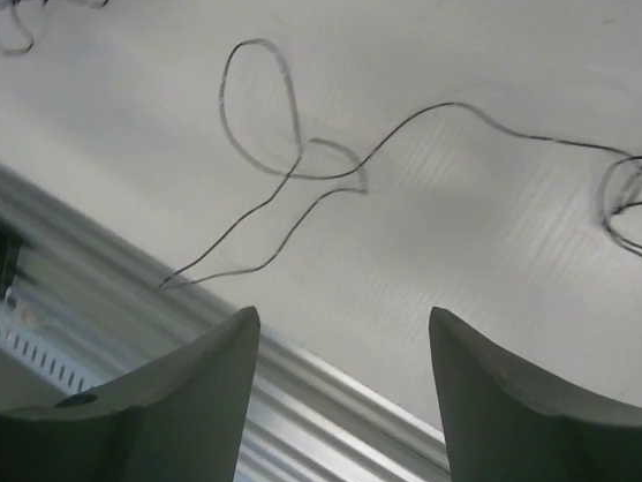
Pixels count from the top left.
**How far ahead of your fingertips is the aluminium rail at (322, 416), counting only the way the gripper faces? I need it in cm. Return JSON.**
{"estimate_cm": 4.7}

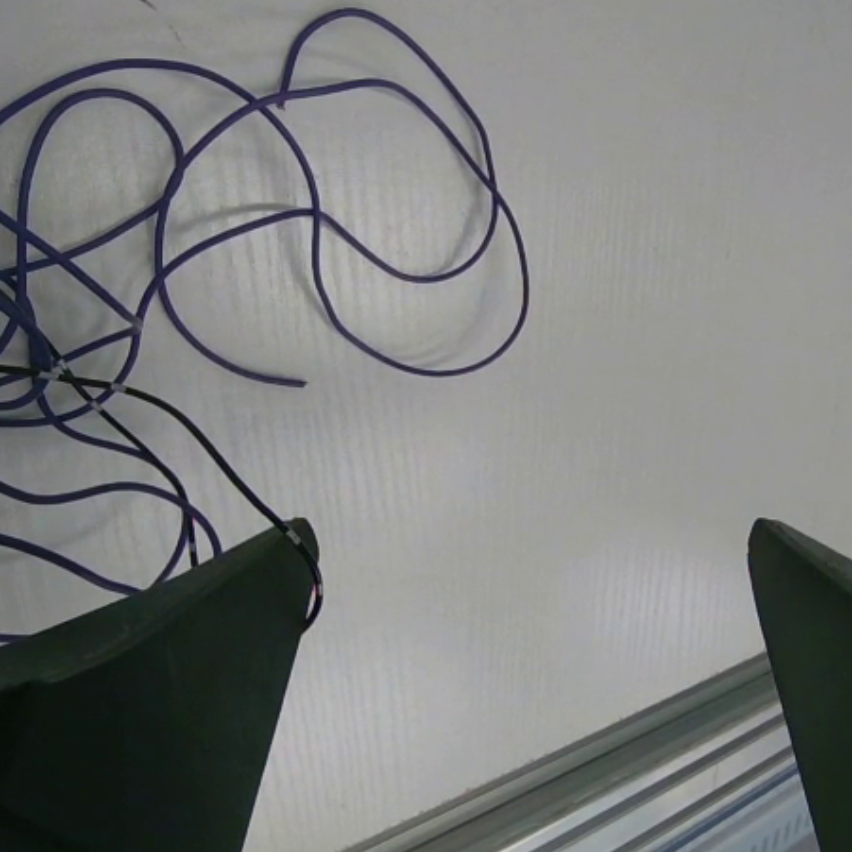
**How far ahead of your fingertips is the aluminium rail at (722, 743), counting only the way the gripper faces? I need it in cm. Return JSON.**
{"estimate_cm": 5.4}

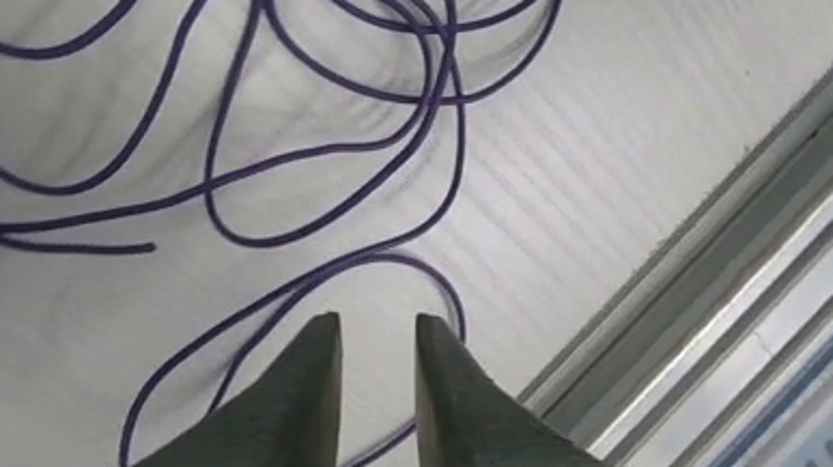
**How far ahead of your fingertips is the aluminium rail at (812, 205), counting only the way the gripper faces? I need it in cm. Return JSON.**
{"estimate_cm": 9.7}

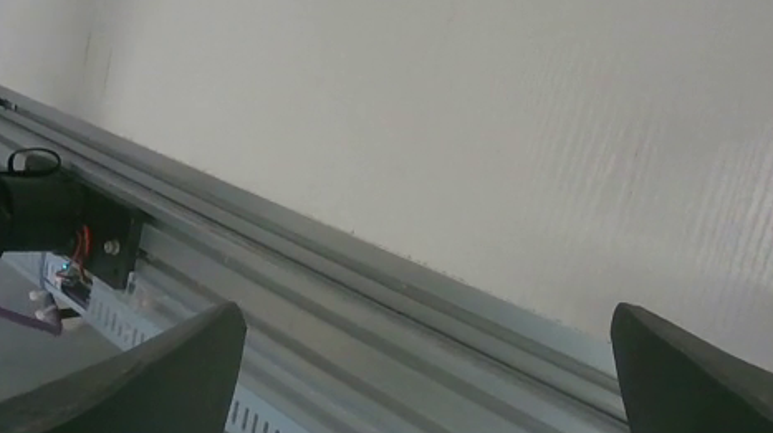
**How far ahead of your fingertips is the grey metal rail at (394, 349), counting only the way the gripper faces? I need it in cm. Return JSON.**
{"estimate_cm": 10.7}

